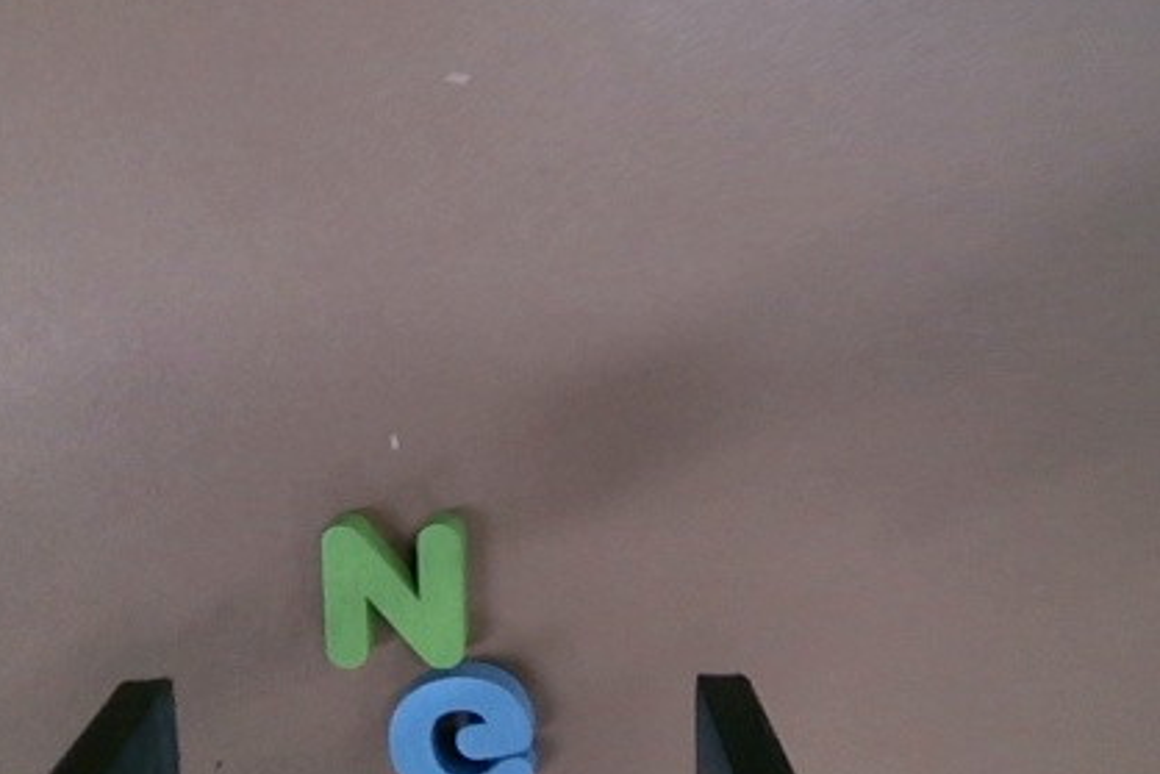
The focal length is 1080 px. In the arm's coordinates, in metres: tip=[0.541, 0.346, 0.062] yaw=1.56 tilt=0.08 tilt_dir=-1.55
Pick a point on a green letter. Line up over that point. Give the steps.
Green letter: at (367, 581)
Going straight down, the gripper lands at: (474, 571)
Offset right in the picture ~ -0.022 m
Offset up in the picture ~ -0.002 m
Picture right, in the arm's axes = (cos(yaw), sin(yaw)) = (cos(1.56), sin(1.56)) = (0.011, 1.000)
Picture up, in the arm's axes = (-sin(yaw), cos(yaw)) = (-1.000, 0.011)
Move = offset right * picture right + offset up * picture up = -0.022 * (0.011, 1.000) + (-0.002) * (-1.000, 0.011) = (0.002, -0.022) m
Goal = tip + move = (0.541, 0.346) + (0.002, -0.022) = (0.543, 0.324) m
Distance to move = sqrt(0.002**2 + (-0.022)**2) = 0.022 m
Lined up before the move (within 0.02 m)? 0.022 >= 0.02, so no
